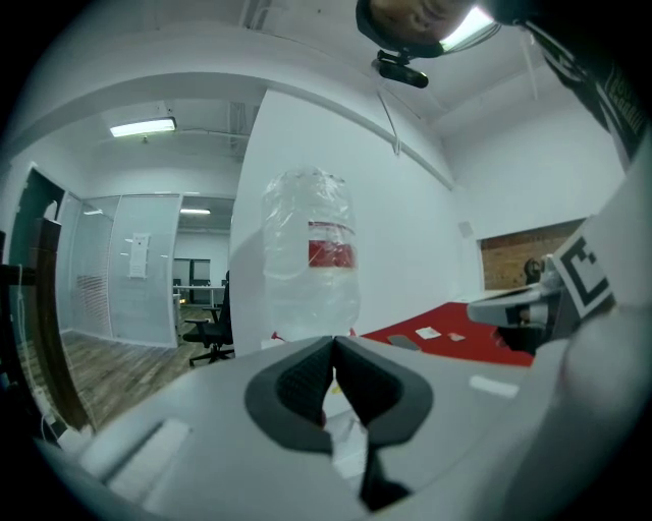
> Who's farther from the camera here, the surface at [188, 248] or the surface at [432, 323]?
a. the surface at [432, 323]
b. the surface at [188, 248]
b
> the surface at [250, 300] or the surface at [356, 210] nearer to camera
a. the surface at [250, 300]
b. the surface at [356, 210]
a
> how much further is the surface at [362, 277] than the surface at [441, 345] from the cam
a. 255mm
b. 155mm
a
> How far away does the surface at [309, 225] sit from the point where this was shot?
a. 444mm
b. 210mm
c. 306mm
c
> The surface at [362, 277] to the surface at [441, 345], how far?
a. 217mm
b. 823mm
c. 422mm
c
